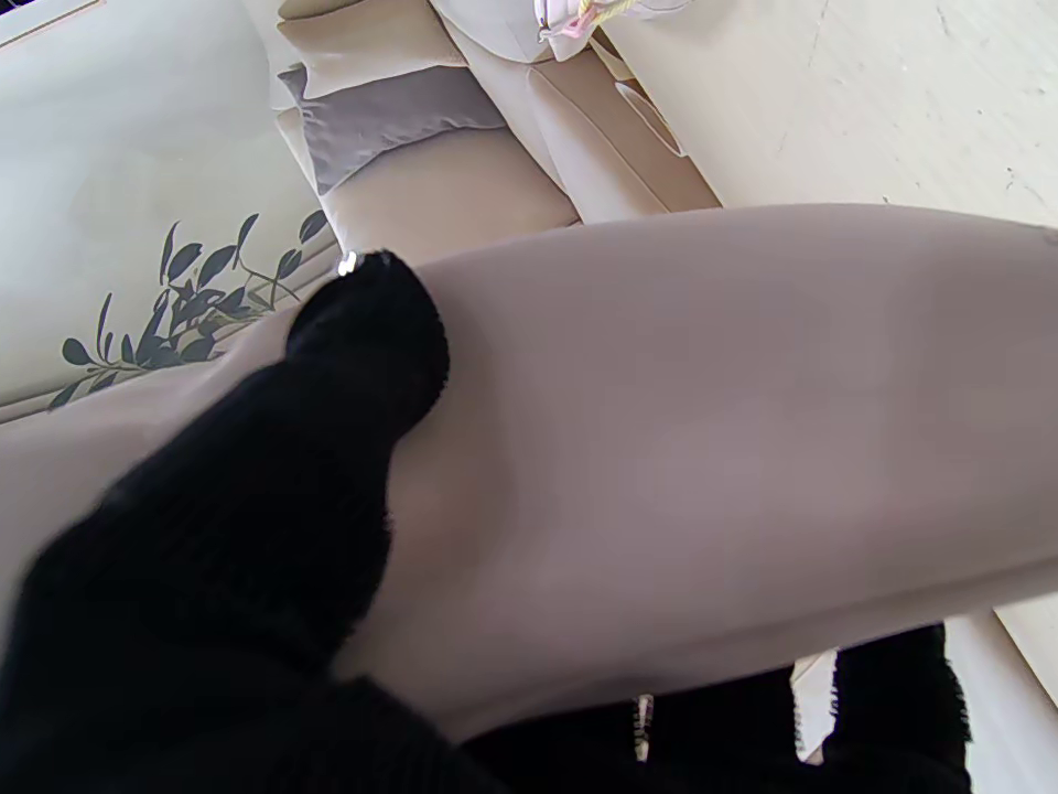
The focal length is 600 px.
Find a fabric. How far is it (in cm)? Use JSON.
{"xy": [385, 114], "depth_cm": 61.9}
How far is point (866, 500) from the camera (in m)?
0.090
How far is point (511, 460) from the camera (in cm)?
9.9
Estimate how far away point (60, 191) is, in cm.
61.4
